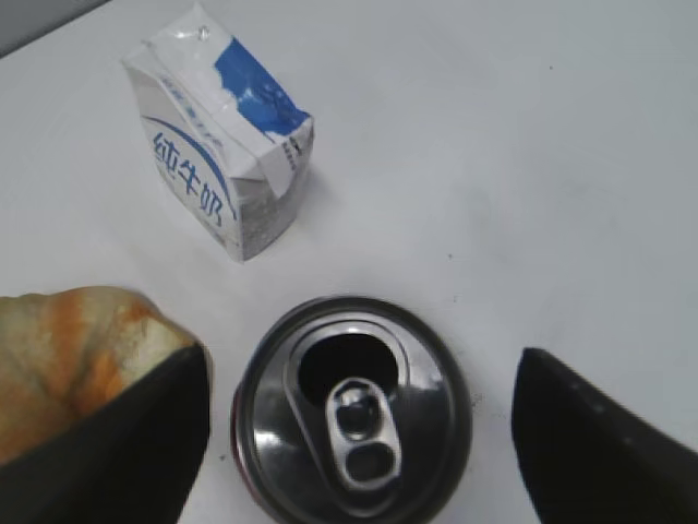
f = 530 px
Query: In the hand cam, gripper up or down to aim squarely at the white-and-blue milk carton at (218,153)? Answer in a sentence.
Result: Move the hand up.
Query: How far does the hand have to reach forward to get level with the white-and-blue milk carton at (218,153)? Tell me briefly.
Result: Looks like 84 mm.
Query: State whether the white-and-blue milk carton at (218,153) appears left or right of the gripper. Answer in a sentence.
Result: I'm going with left.
